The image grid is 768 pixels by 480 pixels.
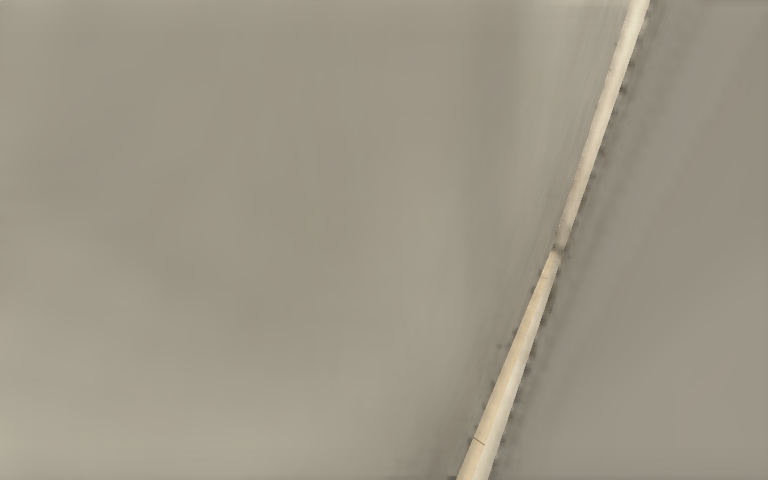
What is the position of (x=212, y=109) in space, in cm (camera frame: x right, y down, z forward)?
(-3.8, -2.9, 6.1)

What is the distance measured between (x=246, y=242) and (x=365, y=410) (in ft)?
0.47

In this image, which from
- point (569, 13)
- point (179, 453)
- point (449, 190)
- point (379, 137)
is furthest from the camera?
point (569, 13)

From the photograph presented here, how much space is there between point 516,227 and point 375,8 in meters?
0.42

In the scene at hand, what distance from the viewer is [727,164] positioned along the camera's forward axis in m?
0.02

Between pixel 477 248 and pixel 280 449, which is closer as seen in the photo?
pixel 280 449

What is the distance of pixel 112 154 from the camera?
5.0cm

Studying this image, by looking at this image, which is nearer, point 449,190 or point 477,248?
point 449,190

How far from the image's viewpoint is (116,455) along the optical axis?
0.211 feet

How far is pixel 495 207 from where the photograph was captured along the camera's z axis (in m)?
0.30

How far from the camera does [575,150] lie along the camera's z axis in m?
1.14

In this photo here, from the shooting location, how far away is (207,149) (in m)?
0.06

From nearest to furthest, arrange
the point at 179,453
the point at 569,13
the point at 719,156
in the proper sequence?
the point at 719,156, the point at 179,453, the point at 569,13

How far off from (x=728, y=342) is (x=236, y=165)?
8.1cm

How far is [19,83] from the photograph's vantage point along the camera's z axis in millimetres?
40

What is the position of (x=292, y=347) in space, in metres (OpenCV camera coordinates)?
(-0.034, 0.040, 0.102)

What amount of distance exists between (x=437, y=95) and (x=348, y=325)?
121 millimetres

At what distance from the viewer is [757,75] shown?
2.3 centimetres

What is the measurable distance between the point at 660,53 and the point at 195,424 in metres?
0.20

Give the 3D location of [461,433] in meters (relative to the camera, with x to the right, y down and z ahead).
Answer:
(0.179, 0.448, 0.630)

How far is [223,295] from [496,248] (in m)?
0.35

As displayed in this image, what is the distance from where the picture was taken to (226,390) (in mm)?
84

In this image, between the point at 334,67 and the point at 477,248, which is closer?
the point at 334,67
